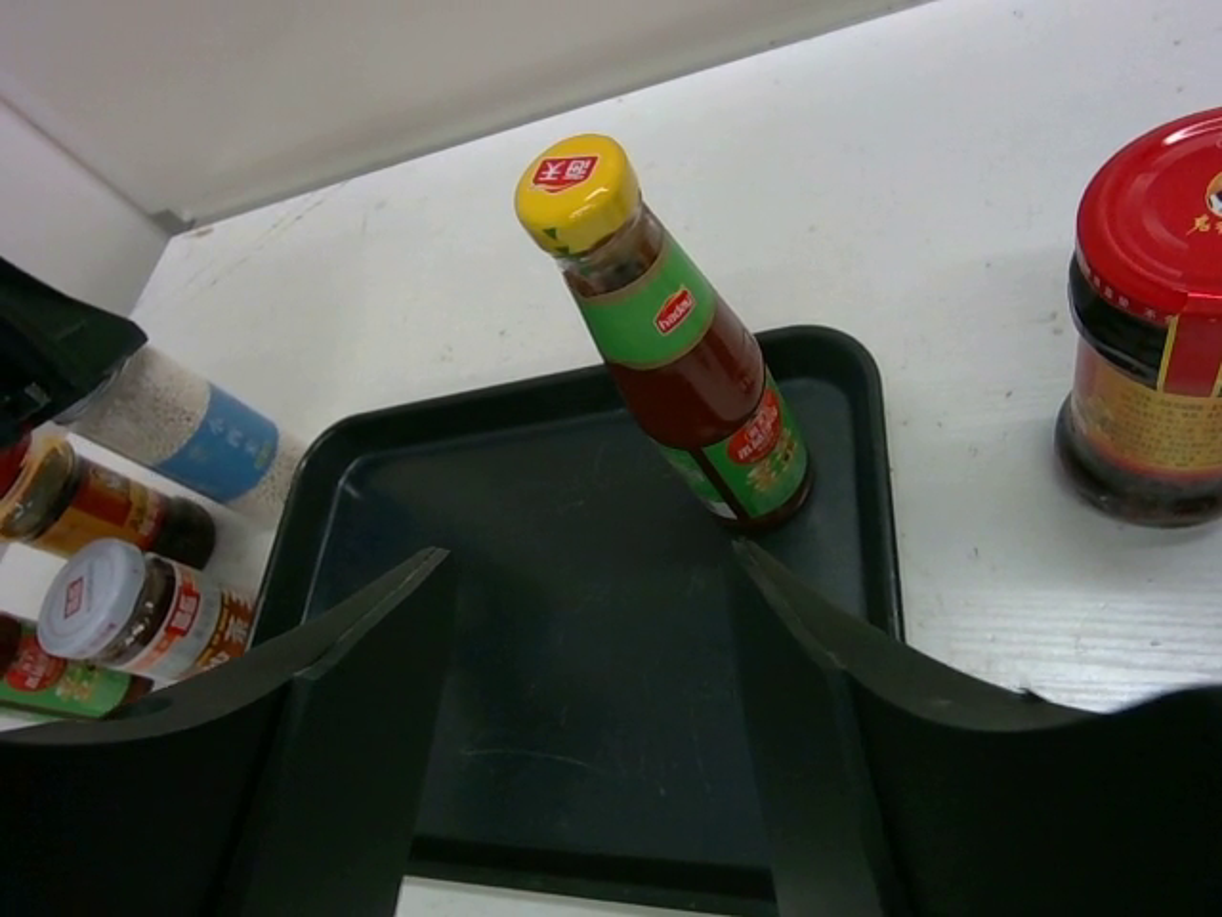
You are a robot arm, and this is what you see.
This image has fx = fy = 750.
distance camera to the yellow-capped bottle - 24.1 cm.
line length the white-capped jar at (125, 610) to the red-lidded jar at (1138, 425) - 43.1 cm.
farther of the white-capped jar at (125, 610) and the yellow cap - The white-capped jar.
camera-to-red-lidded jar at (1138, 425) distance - 21.9 cm.
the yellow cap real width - 3.2 cm.
